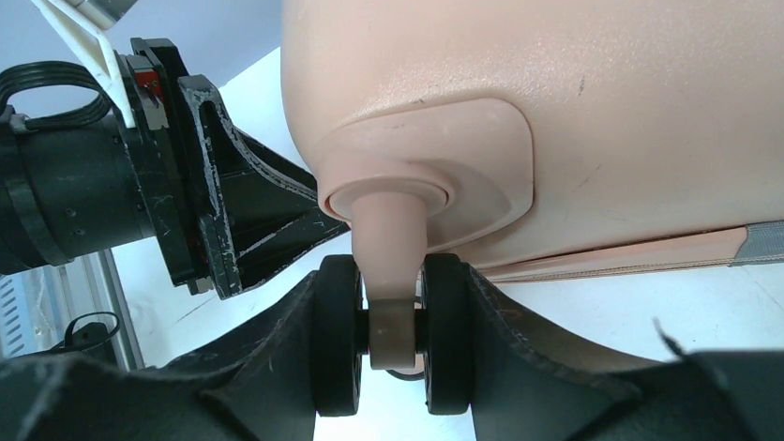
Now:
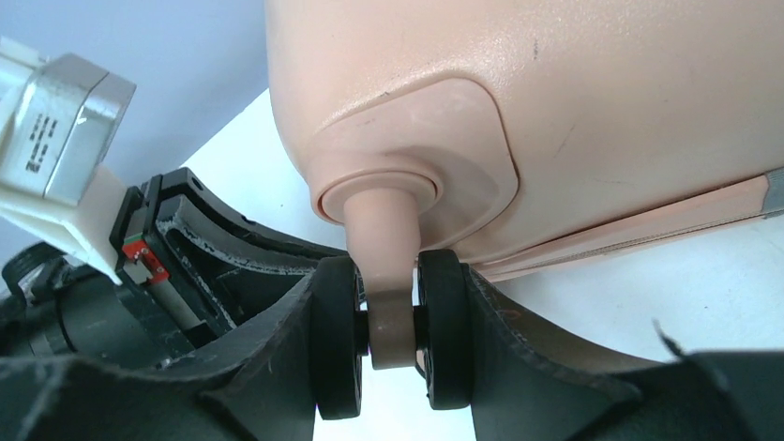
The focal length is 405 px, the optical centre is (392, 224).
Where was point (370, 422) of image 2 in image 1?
hidden
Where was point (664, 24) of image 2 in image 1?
[705, 82]
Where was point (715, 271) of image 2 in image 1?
[674, 288]
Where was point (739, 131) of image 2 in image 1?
[740, 180]
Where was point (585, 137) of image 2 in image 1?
[611, 172]
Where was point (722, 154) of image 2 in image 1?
[720, 197]
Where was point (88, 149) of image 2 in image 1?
moved
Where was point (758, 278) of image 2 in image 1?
[709, 297]
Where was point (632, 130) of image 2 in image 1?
[652, 171]
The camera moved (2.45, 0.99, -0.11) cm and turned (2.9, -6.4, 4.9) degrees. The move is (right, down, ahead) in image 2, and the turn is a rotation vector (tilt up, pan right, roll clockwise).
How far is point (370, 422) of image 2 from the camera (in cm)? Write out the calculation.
Same point in image 1: hidden, so can't triangulate
Depth ≈ 30.8 cm
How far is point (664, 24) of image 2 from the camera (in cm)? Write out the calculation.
Same point in image 1: (705, 82)
Lens distortion: small
Without the rotation = (705, 82) rotated by (-2.9, 6.4, -4.9) degrees = (763, 62)
Shift in x = 763 − 664 = 99 px
Pixels from centre = 763 − 392 = 371 px
Depth = (focal length × move right − pixels from centre × move ahead) / shift = (405 × 2.45 − 371 × (-0.11)) / 99 = (992.25 − (-40.81)) / 99 = 1033.06 / 99 = 10.4 cm
